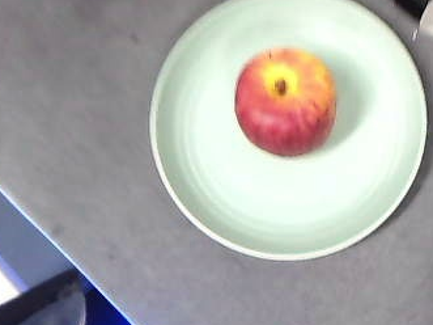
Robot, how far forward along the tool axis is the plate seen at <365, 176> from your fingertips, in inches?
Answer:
11.3 in.
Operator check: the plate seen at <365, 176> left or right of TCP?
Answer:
Right.
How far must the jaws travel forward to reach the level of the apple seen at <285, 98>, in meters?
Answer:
0.257 m.
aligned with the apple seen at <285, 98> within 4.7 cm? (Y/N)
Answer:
Y.
